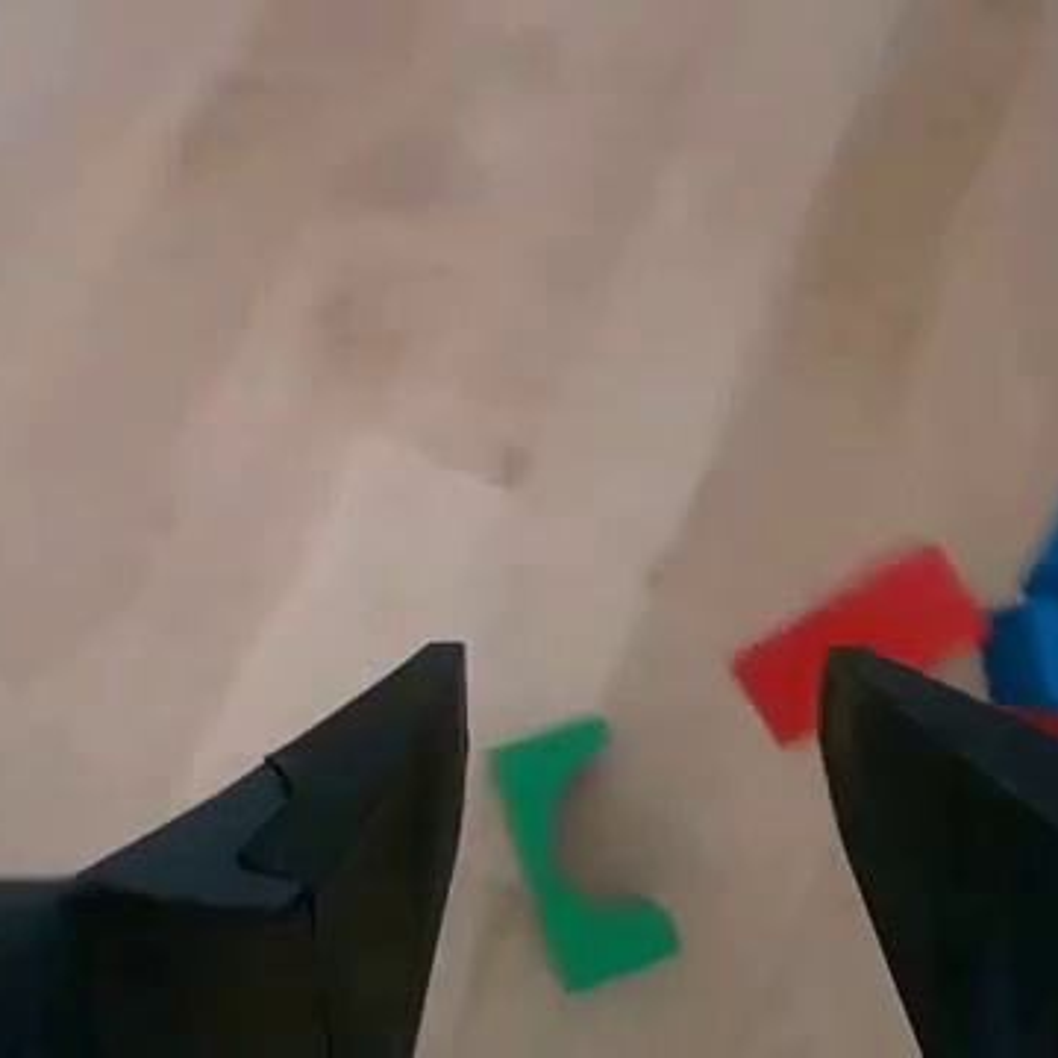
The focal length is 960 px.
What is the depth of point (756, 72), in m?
0.317
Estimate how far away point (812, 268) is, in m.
0.302
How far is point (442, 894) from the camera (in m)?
0.096
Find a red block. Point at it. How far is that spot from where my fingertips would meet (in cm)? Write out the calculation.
Where the fingertips would meet: pixel (642, 706), depth ≈ 11.0 cm
Red block: pixel (903, 612), depth ≈ 26.1 cm
Forward = object depth - fingertip depth = 26.1 - 11.0 = 15.1 cm
Right of the fingertips ≈ 8.6 cm
Down from the fingertips ≈ 0.1 cm
Distance = sqrt(forward^2 + right^2 + down^2) = sqrt(15.1^2 + 8.6^2 + 0.1^2) = 17.4 cm
